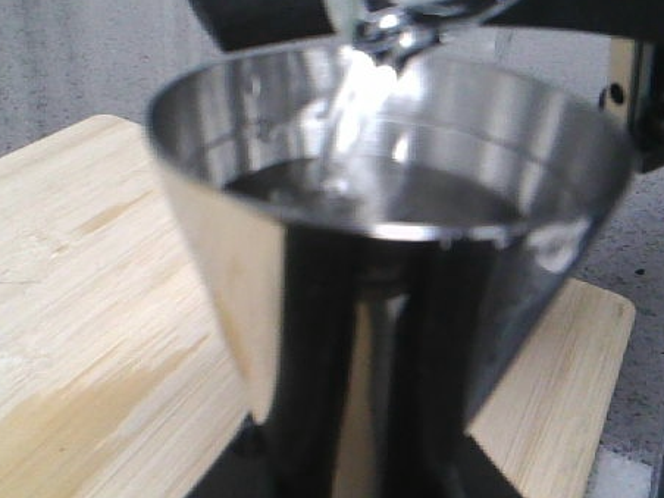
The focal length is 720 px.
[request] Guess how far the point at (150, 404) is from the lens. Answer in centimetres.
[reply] 22.2 cm.
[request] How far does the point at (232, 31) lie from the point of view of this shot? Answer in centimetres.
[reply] 9.4 cm.
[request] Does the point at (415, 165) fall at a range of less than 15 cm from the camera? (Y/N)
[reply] Y.
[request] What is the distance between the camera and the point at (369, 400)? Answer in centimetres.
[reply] 6.8 cm.
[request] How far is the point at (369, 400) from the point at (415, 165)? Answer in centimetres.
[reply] 4.2 cm.
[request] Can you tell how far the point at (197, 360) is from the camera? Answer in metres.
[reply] 0.239 m.
